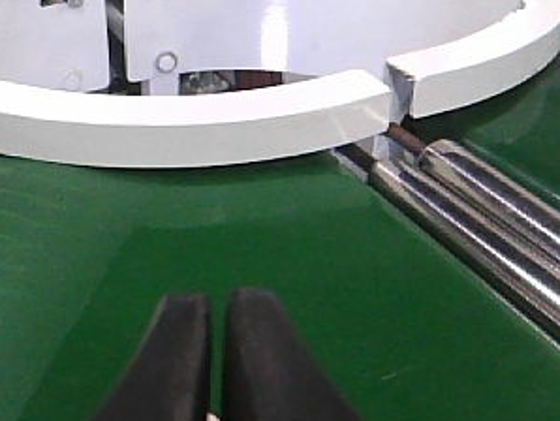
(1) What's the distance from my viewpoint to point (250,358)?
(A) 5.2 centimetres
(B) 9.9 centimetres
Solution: B
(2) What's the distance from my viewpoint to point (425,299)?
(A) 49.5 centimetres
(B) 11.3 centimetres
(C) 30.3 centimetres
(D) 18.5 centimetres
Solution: A
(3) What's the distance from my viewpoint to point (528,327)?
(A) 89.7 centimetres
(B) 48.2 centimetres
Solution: B
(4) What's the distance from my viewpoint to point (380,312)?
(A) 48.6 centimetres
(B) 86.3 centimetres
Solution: A
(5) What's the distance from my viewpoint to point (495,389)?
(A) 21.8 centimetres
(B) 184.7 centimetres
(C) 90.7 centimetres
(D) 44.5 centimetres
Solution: D
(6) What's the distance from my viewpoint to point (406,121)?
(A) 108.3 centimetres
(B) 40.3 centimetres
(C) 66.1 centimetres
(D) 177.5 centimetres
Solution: C
